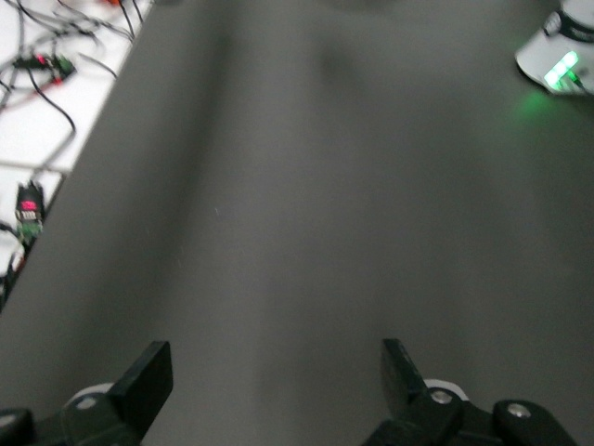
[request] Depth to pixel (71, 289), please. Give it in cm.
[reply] 49.6
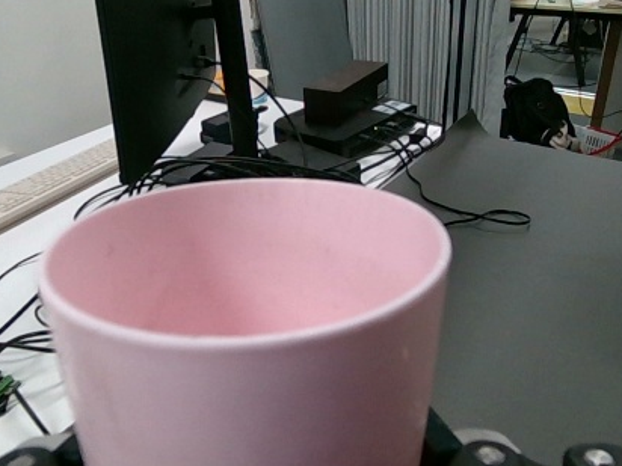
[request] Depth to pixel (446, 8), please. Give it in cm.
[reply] 223.8
